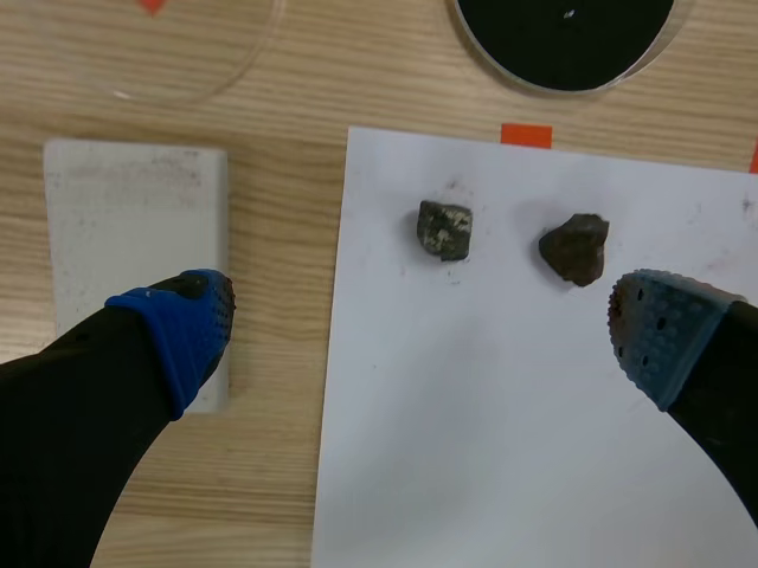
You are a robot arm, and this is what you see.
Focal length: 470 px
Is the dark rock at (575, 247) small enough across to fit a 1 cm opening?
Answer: Nope
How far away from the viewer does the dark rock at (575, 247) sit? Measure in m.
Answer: Approx. 0.171 m
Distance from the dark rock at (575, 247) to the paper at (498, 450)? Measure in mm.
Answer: Approx. 94 mm
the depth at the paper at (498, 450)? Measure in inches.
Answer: Approx. 8.0 in
